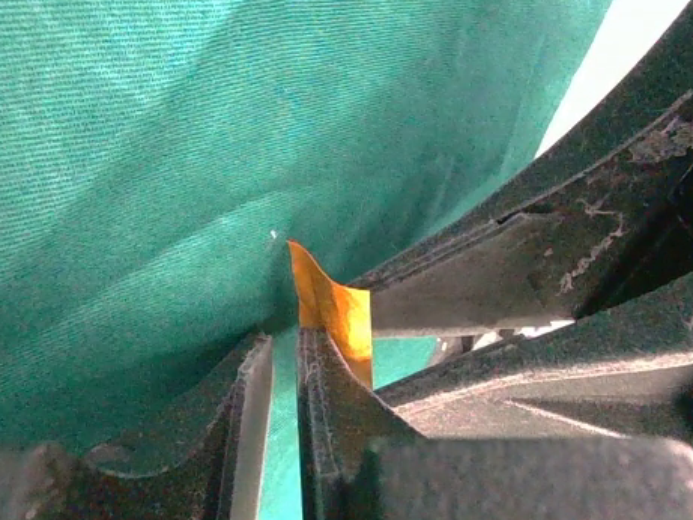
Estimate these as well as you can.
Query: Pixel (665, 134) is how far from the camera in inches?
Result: about 5.2 in
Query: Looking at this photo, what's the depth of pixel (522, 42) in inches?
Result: about 7.3 in
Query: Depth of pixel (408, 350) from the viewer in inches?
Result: about 9.1 in
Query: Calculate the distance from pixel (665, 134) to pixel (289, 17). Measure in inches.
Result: about 3.4 in
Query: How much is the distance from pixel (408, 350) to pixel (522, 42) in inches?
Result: about 4.6 in
